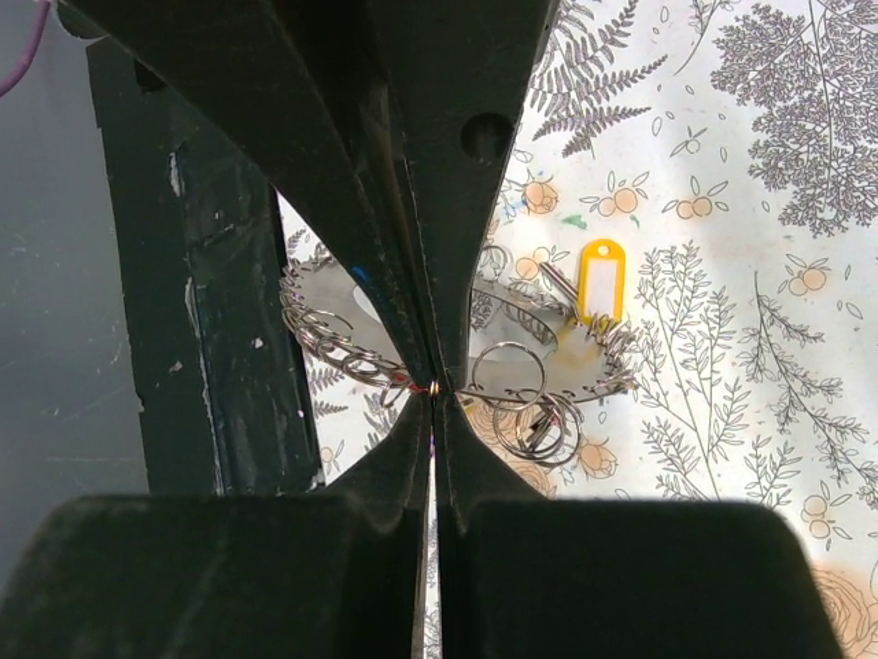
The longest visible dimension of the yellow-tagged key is 4.0 centimeters.
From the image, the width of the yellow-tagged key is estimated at 2.3 centimeters.
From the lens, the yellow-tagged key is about 27.8 centimeters away.
